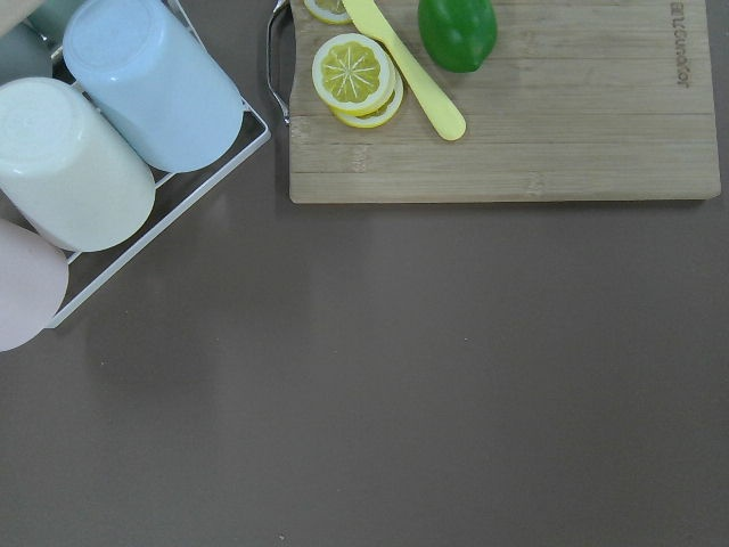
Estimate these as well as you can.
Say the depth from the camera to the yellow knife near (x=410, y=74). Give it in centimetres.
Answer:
40.1 centimetres
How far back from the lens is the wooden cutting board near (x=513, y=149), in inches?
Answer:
16.0 inches
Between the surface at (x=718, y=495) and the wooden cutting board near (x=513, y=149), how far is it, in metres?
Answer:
0.302 metres
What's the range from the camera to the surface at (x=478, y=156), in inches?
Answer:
16.0 inches
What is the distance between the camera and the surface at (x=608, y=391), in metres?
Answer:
0.401 metres
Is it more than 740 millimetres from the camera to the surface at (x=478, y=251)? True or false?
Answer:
false
